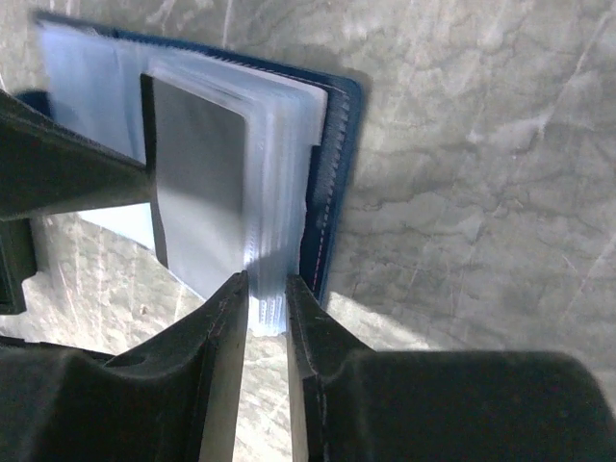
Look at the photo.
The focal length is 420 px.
Please report the distance between the lens and point (64, 262).
[1] 17.4 centimetres
[2] 96.5 centimetres
[3] 30.8 centimetres
[4] 54.5 centimetres
3

Range to point (187, 37)?
[1] 95.3 centimetres
[2] 14.7 centimetres
[3] 27.4 centimetres
[4] 51.1 centimetres
2

Which one is more in the foreground, point (423, 59) or point (14, 210)?
[1] point (423, 59)
[2] point (14, 210)
1

Distance of point (569, 211) from the lens?
[1] 9.9 centimetres
[2] 16.6 centimetres
[3] 6.0 centimetres
1

Estimate how far point (325, 42) lies from point (91, 169) in the physical scene.
[1] 16.3 centimetres
[2] 26.5 centimetres
[3] 10.1 centimetres
3

What depth does the camera see point (325, 42) at?
[1] 11.8 centimetres
[2] 16.6 centimetres
1

Is the separation between point (91, 169) and the camera under 10 centimetres?
[1] No
[2] Yes
1

